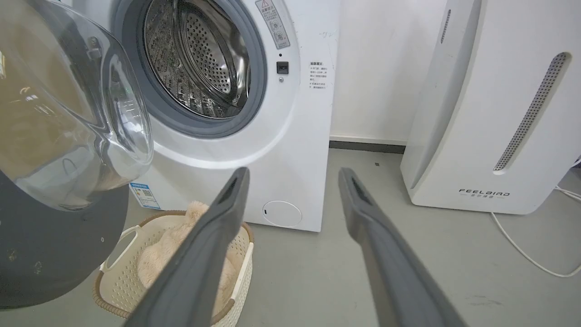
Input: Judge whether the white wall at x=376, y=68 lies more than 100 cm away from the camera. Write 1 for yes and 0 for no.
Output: 0
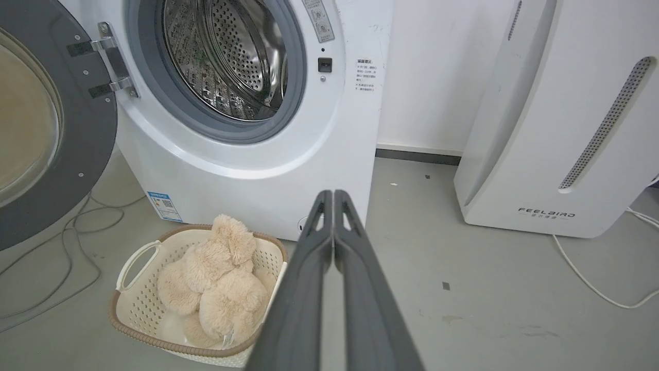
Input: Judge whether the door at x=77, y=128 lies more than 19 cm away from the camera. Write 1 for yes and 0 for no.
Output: 1
